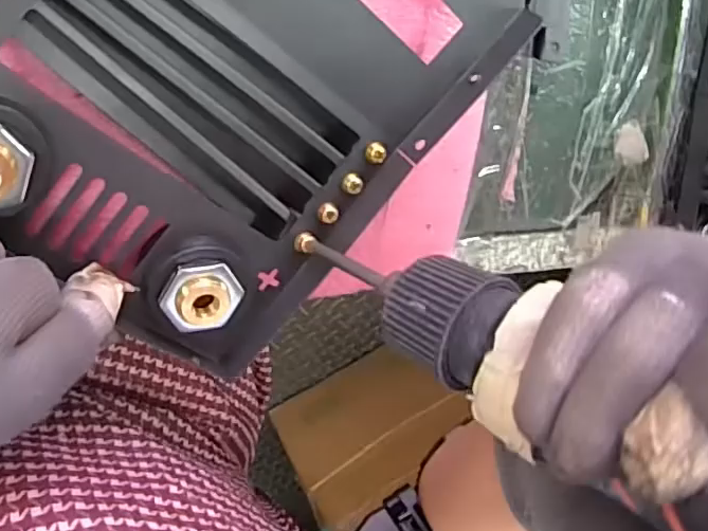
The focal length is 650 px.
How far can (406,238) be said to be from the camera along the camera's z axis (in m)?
0.277

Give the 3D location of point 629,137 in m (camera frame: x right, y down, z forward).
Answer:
(0.146, -0.059, 0.312)

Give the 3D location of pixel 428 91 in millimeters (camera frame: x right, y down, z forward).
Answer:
(28, -62, 231)

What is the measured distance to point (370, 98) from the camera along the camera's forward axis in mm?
223

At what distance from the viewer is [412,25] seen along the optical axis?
23.2cm

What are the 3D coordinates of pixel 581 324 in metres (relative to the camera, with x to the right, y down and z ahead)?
(0.046, 0.013, 0.124)

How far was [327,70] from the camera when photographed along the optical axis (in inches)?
8.32

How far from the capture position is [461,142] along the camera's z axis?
0.870 ft

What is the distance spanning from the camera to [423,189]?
26.7cm

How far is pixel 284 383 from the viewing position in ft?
1.498

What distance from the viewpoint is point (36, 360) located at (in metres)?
0.157

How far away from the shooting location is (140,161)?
0.200 metres
